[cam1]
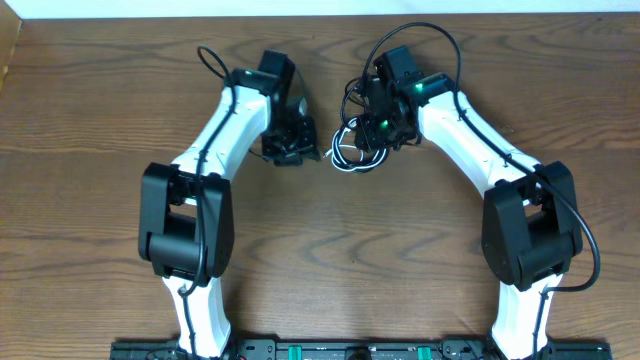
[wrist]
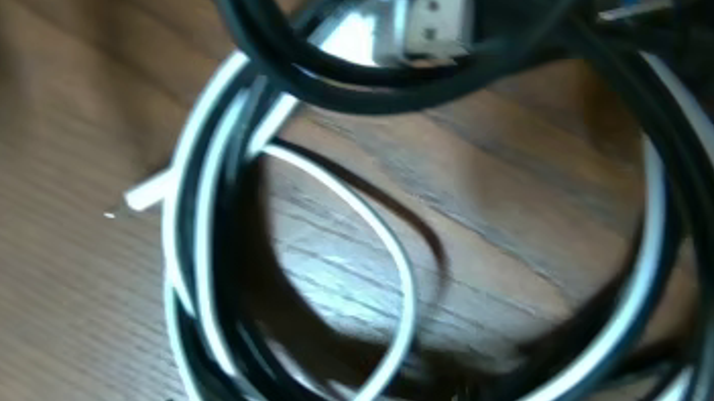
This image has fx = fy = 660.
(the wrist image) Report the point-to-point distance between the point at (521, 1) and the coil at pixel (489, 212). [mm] 47
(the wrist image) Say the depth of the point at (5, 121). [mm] 186
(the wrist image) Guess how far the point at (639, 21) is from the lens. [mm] 130
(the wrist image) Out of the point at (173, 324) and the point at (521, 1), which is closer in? point at (521, 1)
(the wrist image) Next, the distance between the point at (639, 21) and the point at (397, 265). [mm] 73
